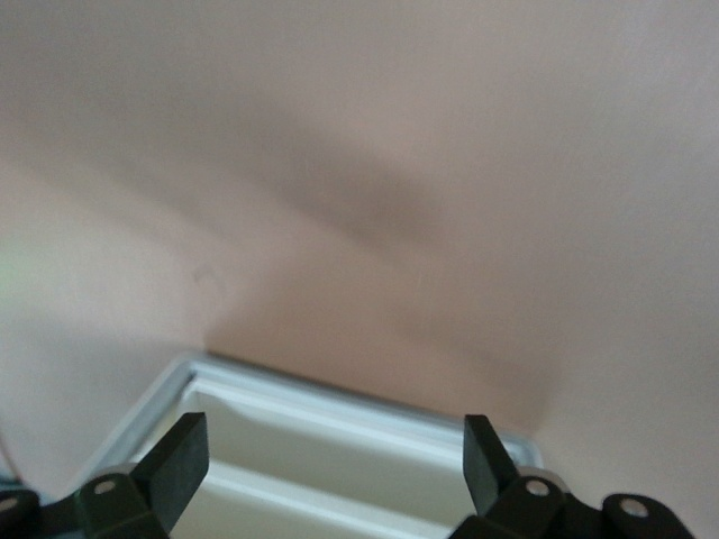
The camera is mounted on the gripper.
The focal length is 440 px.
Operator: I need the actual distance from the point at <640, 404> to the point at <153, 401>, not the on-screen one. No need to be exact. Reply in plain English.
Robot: Measured in 3D, the distance from the point at <640, 404> to the point at <153, 401> is 33 centimeters.
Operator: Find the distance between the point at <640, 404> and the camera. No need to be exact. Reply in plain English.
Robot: The point at <640, 404> has a depth from the camera of 29 centimeters.
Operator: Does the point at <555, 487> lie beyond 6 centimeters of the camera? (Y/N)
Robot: Y
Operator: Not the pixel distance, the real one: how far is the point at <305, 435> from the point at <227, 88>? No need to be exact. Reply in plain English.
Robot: The actual distance between the point at <305, 435> and the point at <227, 88> is close to 25 centimeters.
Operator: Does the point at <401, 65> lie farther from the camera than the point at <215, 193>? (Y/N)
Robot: N
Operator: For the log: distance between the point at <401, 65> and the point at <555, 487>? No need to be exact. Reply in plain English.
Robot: The vector from the point at <401, 65> to the point at <555, 487> has a length of 19 centimeters.
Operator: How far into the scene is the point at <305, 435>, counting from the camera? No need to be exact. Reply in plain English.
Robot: The point at <305, 435> appears at a camera distance of 34 centimeters.
